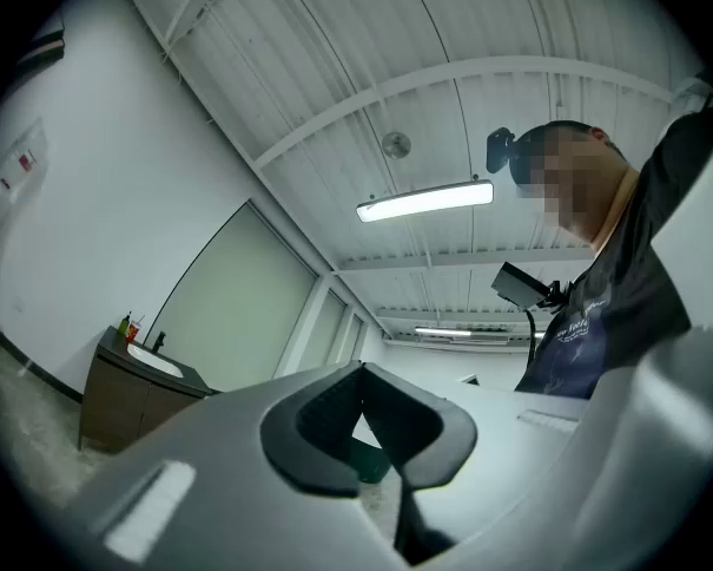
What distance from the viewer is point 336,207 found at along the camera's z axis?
6.324ft

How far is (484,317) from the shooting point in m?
2.94

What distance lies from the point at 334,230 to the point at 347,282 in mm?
1003

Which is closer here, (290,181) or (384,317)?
(290,181)

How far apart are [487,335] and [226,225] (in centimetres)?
513.5

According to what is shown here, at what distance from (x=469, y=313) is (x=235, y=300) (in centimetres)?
378.3

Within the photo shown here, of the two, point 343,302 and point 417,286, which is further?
point 343,302

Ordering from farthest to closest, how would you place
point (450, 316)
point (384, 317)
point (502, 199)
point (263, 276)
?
point (384, 317) → point (450, 316) → point (263, 276) → point (502, 199)

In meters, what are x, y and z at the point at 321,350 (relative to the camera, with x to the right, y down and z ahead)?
(-0.605, 1.123, 2.944)

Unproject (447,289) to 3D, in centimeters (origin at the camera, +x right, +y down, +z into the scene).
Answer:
(145.4, 7.5, 267.3)

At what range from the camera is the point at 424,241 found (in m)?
1.73

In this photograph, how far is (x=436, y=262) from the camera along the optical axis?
2.07 m

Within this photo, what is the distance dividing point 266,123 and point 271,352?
253.2 cm

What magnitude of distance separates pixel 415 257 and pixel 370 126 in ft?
5.28

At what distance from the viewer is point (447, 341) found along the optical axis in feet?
13.68

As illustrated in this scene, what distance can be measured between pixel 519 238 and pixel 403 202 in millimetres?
1418

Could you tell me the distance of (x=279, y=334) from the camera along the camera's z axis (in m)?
2.21

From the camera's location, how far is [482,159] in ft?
3.41

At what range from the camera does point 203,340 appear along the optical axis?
1.39m

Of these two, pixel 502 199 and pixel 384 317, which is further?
pixel 384 317

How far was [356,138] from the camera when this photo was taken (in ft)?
4.00

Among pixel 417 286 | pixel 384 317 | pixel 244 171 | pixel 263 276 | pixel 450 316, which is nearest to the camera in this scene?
pixel 244 171

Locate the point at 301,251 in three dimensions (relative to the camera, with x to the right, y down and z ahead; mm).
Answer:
(-766, -461, 2378)
